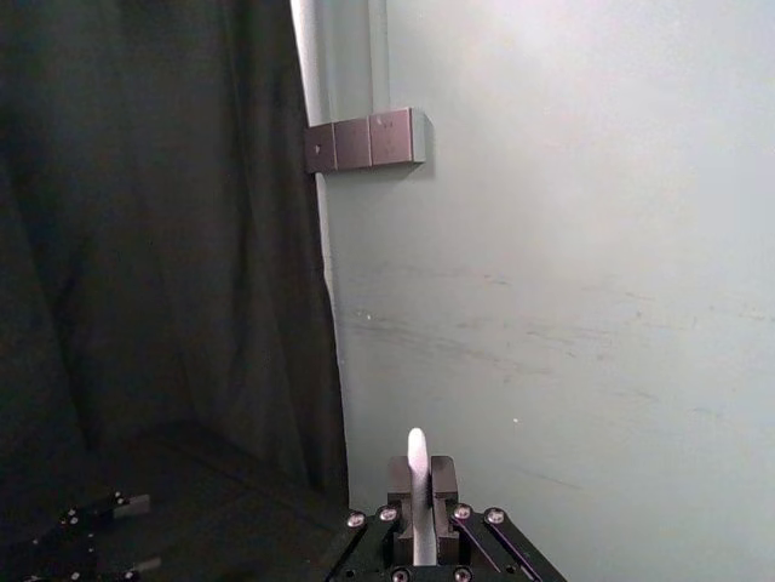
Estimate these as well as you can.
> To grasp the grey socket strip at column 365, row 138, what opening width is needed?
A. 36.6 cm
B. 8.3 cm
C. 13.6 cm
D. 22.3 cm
B
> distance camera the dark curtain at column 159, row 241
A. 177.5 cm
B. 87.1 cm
B
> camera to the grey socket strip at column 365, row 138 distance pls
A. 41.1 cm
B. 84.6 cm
B
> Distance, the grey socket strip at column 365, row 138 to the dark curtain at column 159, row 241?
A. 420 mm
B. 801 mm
A
